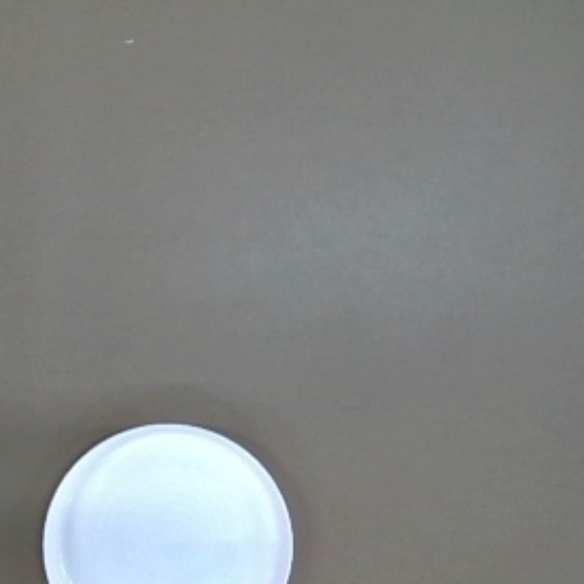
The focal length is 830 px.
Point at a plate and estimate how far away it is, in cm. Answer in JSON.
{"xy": [168, 514], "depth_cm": 62.2}
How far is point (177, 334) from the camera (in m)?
0.616
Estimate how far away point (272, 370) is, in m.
0.620
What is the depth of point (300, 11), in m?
0.602
